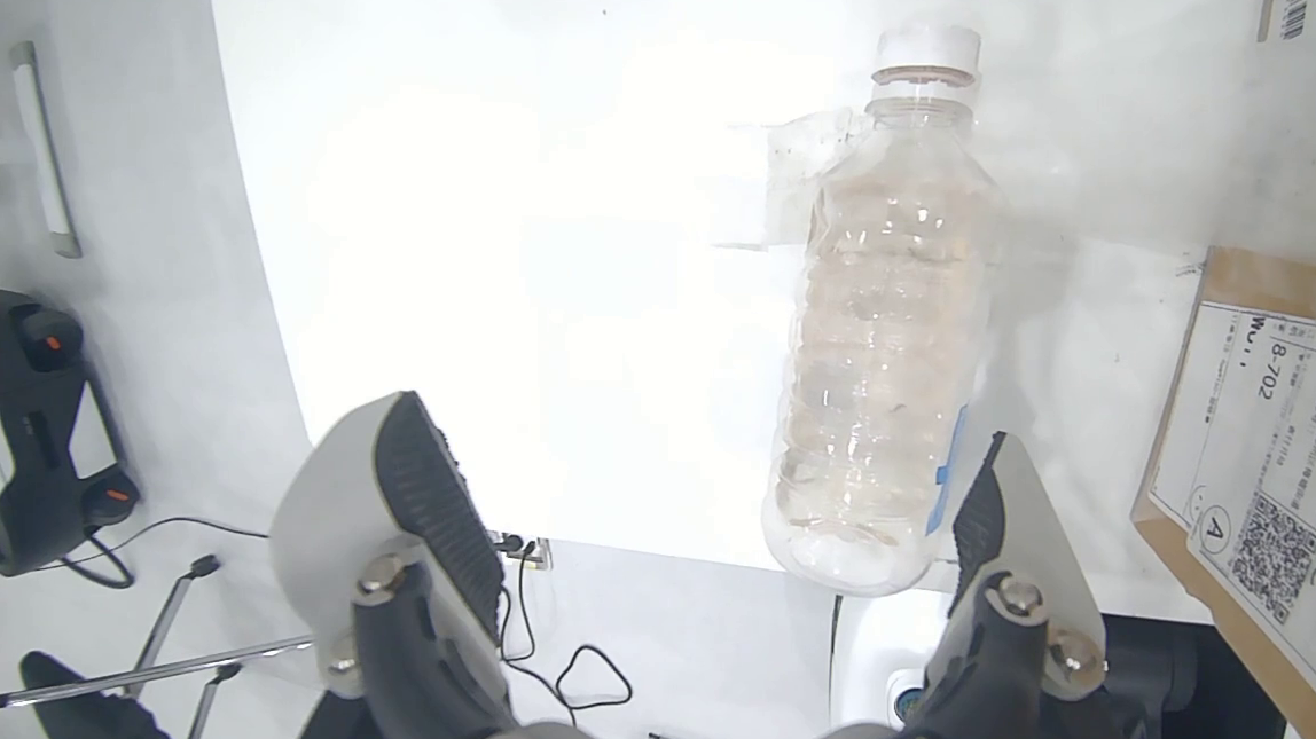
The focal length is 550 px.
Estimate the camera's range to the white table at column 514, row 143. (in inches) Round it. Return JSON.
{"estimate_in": 9}
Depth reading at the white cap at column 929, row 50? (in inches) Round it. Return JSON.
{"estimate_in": 6}
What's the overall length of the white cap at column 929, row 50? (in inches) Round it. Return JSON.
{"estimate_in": 1}
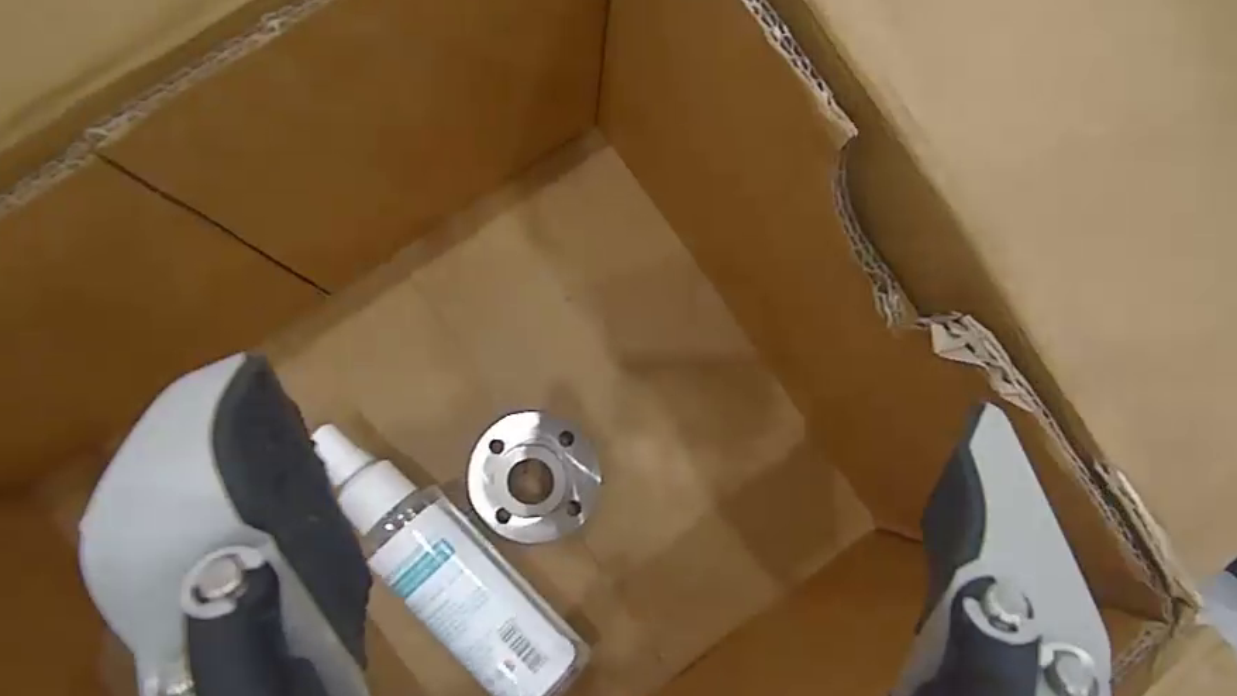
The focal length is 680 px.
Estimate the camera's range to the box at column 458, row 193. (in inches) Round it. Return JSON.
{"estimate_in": 11}
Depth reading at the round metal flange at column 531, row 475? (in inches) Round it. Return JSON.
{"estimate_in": 11}
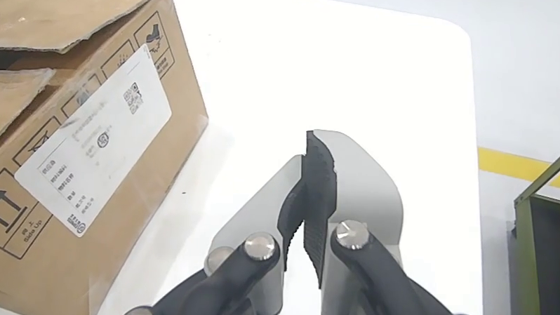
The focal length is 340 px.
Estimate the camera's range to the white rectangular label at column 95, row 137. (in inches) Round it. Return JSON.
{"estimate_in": 9}
